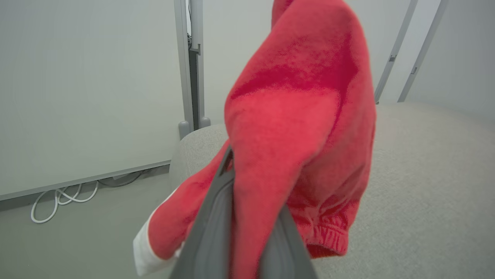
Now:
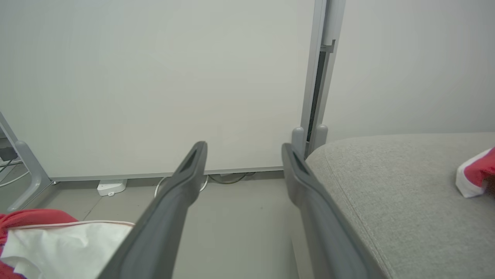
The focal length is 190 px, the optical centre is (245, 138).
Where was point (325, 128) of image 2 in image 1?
[208, 120]
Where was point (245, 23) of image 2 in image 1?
[108, 25]
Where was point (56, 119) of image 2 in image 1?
out of view
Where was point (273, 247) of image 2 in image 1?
hidden
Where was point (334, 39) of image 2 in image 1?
[199, 44]
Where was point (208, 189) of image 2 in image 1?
[98, 196]
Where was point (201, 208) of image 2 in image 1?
[91, 215]
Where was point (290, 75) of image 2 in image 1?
[165, 74]
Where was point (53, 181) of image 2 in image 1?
out of view
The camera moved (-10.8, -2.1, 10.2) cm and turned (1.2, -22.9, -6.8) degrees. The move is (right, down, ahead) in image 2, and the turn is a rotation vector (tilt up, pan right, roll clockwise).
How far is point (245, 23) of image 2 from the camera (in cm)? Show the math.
Same point in image 1: (108, 25)
Lens distortion: too large to triangulate
Estimated depth ≈ 46.9 cm
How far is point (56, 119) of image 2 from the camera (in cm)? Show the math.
Same point in image 1: out of view, so can't triangulate
Estimated depth ≈ 56.8 cm
